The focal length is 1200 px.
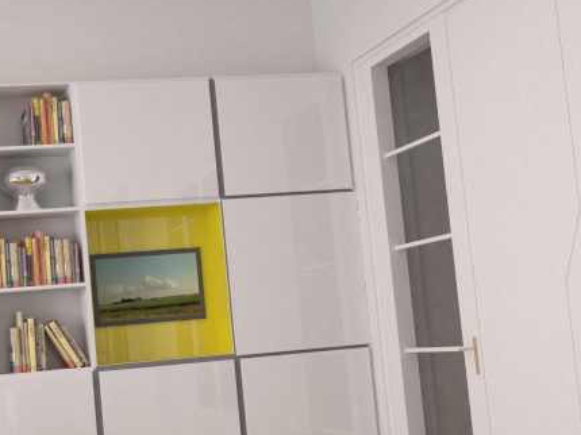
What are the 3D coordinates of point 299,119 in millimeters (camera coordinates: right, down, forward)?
(43, -522, 6444)

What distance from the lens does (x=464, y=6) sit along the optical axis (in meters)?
5.24

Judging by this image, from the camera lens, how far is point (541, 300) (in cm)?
479

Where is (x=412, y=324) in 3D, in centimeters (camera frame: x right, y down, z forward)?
(61, 54, 610)

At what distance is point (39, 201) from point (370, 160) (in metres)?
1.75

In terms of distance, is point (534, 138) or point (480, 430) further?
point (480, 430)

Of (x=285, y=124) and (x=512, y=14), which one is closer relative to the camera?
(x=512, y=14)

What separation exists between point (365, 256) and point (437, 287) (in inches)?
15.9

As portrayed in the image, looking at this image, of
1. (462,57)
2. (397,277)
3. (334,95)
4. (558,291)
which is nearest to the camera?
(558,291)

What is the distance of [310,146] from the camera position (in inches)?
254

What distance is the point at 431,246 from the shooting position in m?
6.43

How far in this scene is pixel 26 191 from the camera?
602 centimetres

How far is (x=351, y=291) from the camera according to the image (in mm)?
6421

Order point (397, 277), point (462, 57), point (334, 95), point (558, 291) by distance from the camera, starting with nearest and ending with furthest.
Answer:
1. point (558, 291)
2. point (462, 57)
3. point (397, 277)
4. point (334, 95)

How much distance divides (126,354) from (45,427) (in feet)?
2.17

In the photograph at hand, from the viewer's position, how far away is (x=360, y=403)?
636 cm

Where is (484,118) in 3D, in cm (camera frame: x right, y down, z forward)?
(80, -41, 513)

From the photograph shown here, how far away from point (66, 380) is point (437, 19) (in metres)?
2.48

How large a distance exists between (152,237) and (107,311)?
47cm

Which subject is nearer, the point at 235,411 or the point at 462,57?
the point at 462,57

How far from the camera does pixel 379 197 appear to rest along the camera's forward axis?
6.19m

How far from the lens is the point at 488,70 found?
5.07 metres

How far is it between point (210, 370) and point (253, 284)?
0.50m
